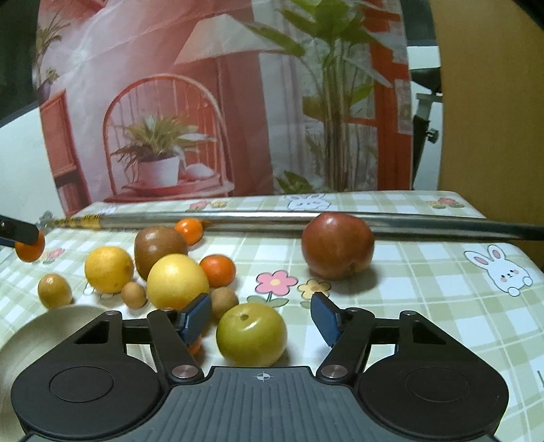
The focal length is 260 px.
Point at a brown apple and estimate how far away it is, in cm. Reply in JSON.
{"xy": [160, 247], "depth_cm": 23.9}
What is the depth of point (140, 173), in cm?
70.7
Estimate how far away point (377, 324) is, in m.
0.087
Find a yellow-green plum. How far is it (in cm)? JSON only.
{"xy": [252, 335], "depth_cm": 15.0}
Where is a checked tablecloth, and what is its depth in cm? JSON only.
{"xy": [425, 306], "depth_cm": 19.0}
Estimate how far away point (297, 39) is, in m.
0.479
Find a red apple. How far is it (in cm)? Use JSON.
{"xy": [337, 245], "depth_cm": 21.6}
